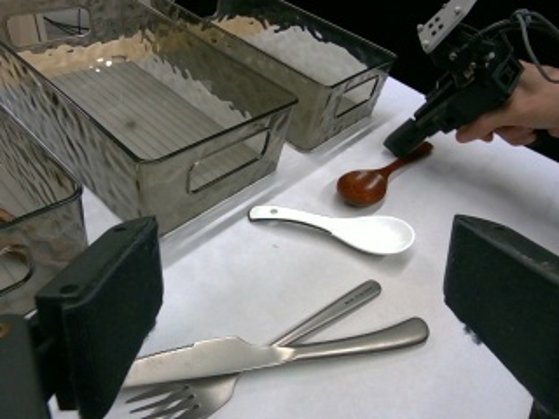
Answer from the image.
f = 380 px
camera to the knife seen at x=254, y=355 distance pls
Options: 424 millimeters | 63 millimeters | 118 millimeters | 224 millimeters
224 millimeters
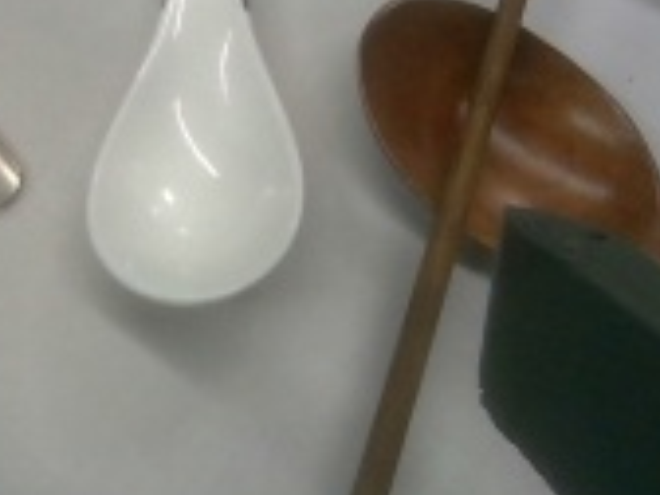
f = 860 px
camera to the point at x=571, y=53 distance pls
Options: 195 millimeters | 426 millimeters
195 millimeters
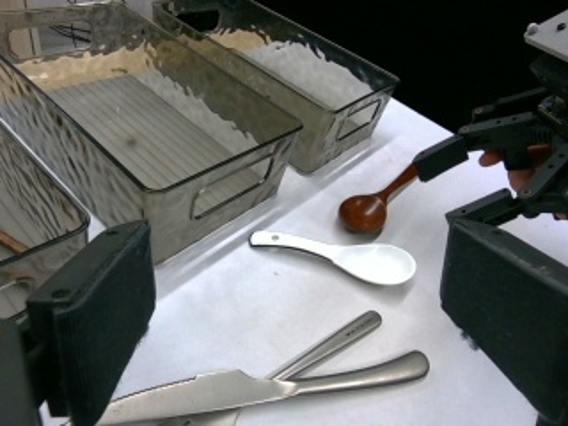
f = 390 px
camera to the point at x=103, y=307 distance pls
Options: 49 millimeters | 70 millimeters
70 millimeters
